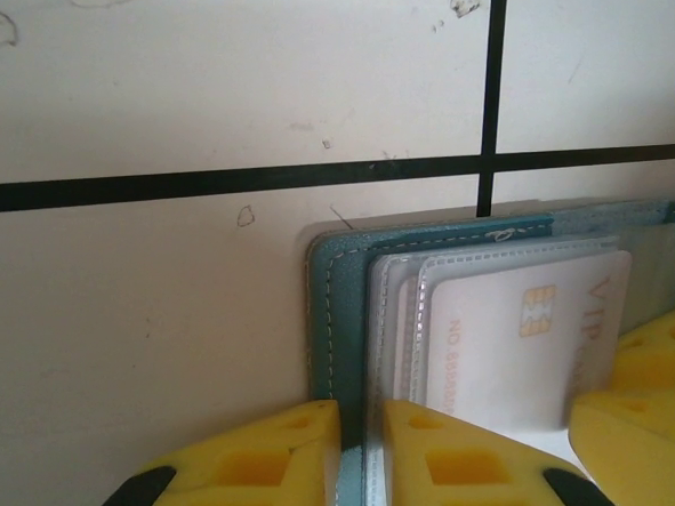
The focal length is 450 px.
Could you estimate how far the teal card holder at <332, 308> is from the fingertips of the gripper? I need it in inches.
Answer:
That's about 1.0 inches.
Is my end effector aligned on the pale credit card at <503, 345> inside 0.6 inches? Yes or no?
Answer:
no
how far is the pale credit card at <503, 345> in front of gripper along the direction its pointing
I need it in inches.
Answer:
About 0.4 inches, forward only.
